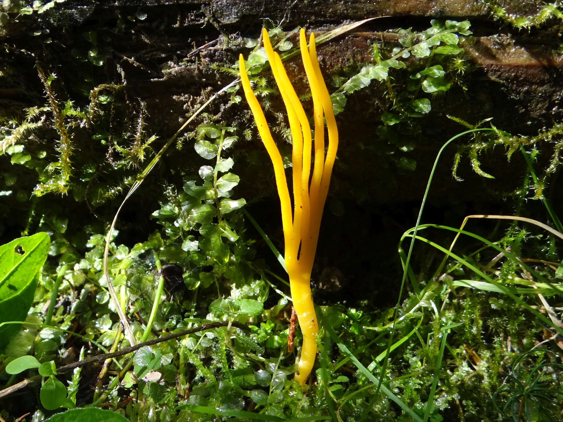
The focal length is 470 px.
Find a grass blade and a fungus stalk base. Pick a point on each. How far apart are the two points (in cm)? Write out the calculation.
Grass blade: pixel (495, 288), depth ≈ 10.7 cm
Fungus stalk base: pixel (304, 321), depth ≈ 10.7 cm
Gap across the image ≈ 4.4 cm
Depth gap = 10.7 − 10.7 = 0.0 cm
Total distance = √(gap across the image² + depth gap²) = √(4.4² + 0.0²) = 4.4 cm
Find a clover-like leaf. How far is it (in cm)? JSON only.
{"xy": [22, 364], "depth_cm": 10.4}
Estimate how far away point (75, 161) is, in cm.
13.0
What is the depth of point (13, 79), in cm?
12.0
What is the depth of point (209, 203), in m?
0.117
